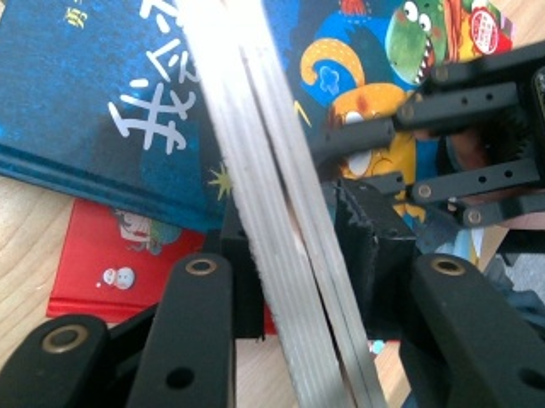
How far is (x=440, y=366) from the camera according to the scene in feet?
0.219

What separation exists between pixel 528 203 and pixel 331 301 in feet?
0.409

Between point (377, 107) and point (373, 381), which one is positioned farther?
point (377, 107)

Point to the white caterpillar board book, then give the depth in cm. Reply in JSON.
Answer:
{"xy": [278, 211], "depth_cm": 7.1}

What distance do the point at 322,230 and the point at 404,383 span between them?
0.232m

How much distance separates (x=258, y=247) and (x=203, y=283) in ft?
0.041

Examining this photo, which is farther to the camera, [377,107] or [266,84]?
[377,107]

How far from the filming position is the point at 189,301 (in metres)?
0.065

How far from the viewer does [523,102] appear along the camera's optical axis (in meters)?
0.162

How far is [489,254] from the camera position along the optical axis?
1.005 feet

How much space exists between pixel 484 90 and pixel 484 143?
0.051 metres

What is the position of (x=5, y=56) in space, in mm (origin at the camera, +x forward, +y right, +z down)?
(132, -98, -54)

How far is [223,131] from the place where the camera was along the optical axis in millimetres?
69

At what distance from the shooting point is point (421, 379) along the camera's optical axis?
0.070 meters

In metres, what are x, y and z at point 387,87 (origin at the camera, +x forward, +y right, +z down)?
(0.220, 0.068, -0.069)

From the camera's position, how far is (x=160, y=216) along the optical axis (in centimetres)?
15.7

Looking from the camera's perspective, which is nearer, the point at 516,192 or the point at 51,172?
the point at 51,172

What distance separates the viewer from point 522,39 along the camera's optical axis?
13.07 inches
